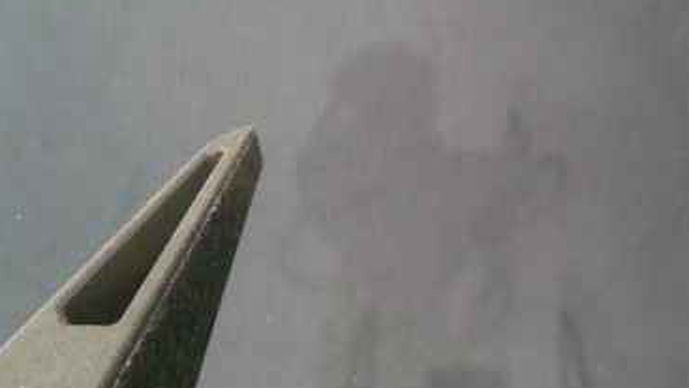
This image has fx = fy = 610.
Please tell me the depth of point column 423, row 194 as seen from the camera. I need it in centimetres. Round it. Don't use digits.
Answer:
Thirty-five centimetres
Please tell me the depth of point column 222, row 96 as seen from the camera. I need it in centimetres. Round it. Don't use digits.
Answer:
Thirty-eight centimetres
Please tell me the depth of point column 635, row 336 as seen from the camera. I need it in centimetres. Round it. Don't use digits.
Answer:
Thirty-one centimetres
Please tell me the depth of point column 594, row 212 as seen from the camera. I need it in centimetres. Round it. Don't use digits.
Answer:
Thirty-three centimetres
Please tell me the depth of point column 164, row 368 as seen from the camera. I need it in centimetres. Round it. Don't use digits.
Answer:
Nine centimetres
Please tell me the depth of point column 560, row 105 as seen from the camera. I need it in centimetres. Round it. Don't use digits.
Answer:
Thirty-five centimetres
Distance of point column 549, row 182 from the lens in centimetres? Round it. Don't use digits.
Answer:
Thirty-four centimetres
